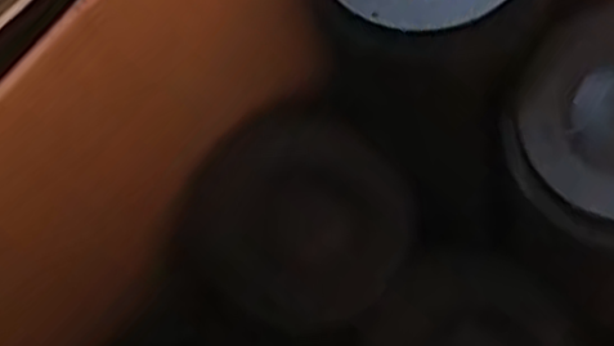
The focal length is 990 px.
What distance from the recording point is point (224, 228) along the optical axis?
55.7cm

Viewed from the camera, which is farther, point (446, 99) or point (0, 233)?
point (446, 99)

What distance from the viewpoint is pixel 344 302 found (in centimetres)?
55.1

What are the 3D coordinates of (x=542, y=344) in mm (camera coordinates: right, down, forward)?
(125, 91, 520)

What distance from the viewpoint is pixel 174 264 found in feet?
1.810

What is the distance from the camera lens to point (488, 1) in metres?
0.431

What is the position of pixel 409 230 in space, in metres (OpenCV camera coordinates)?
(0.059, 0.033, 0.567)

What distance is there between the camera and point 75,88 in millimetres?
429

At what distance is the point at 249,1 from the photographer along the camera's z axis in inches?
18.79

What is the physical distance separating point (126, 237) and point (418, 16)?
0.627 feet

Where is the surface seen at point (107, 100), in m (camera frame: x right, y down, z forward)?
(-0.088, -0.032, 0.448)

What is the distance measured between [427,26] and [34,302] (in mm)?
228

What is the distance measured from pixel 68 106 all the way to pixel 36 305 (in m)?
0.111

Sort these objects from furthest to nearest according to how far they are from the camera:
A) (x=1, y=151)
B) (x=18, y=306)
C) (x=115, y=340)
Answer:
(x=115, y=340) > (x=18, y=306) > (x=1, y=151)

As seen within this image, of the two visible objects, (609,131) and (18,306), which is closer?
(609,131)

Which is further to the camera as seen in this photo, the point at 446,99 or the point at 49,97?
the point at 446,99

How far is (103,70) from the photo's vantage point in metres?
0.436

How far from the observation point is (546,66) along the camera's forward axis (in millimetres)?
451

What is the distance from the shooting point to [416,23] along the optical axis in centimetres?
43.4

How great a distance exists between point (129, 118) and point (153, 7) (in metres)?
0.058

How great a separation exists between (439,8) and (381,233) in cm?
17.0

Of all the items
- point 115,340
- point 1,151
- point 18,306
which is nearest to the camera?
point 1,151

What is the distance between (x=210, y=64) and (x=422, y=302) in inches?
6.72
